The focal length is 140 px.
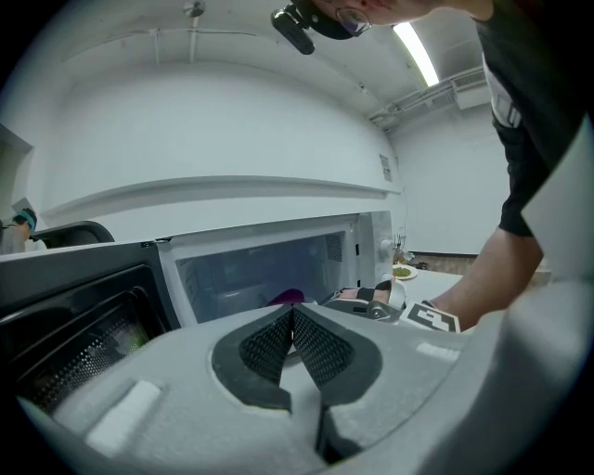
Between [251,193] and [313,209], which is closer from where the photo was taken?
[251,193]

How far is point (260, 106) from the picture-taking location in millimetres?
1152

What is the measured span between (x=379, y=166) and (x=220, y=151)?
2.553 meters

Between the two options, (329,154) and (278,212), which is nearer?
(278,212)

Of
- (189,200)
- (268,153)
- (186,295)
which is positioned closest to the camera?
(186,295)

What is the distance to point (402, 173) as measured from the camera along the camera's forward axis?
8.557ft

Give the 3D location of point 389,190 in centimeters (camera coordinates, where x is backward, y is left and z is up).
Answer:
(-235.4, -184.3, 86.1)

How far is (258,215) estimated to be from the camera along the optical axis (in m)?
1.314

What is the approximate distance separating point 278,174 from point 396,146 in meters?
3.230

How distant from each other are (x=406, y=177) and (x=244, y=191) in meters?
3.391

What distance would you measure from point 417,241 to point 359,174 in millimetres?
2163

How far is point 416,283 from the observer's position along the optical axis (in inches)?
14.74

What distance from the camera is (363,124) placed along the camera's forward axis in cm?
205.4

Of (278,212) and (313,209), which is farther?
(313,209)

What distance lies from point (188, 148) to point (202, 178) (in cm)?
29.0

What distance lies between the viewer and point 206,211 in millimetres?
1087

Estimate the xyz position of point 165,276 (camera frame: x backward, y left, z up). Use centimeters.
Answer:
(-13.6, 16.2, -5.3)

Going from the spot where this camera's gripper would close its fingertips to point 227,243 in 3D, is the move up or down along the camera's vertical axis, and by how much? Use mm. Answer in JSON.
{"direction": "up", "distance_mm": 42}

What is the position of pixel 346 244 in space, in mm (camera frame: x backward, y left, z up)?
(-267, -103, -19)

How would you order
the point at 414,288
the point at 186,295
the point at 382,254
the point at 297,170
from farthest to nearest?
the point at 297,170 > the point at 414,288 > the point at 382,254 > the point at 186,295

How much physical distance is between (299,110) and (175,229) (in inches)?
73.13

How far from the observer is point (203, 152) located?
36.95 inches

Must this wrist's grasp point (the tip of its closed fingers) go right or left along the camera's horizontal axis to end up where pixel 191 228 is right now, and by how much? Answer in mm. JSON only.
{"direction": "left", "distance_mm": 870}

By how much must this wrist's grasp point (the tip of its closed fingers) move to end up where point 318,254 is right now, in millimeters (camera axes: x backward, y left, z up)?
(-236, -53, 4)

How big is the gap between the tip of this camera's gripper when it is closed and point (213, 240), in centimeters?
13.7

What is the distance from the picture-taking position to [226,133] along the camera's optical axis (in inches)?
40.11

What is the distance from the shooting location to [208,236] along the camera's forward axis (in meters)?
0.166
